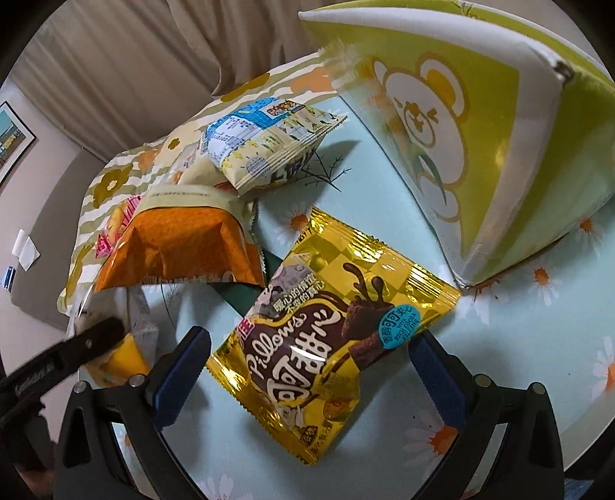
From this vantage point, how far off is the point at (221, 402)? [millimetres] 138 millimetres
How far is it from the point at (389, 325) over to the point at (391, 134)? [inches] 4.4 inches
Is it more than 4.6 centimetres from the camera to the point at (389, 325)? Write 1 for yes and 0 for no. 1
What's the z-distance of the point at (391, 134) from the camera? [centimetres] 12.4 centimetres
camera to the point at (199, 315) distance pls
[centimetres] 17.6 centimetres
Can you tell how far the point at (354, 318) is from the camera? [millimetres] 98 millimetres
